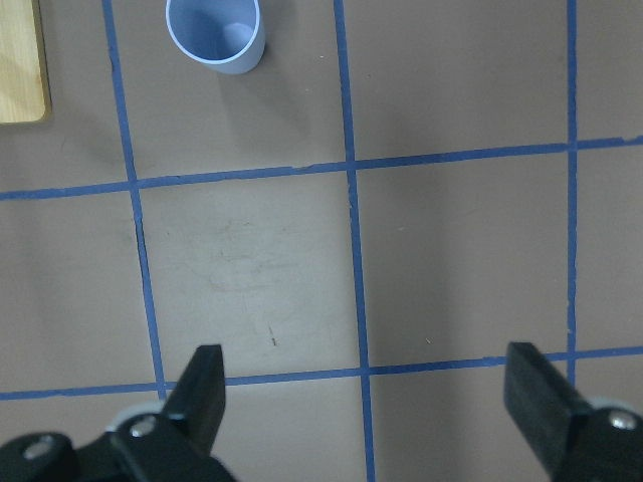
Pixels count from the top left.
The TCP, moving up or down in the tool frame to center on the cup near x=219, y=34, needs to go 17.9 centimetres up.
In this image, the cup near x=219, y=34 sits on the gripper's left.
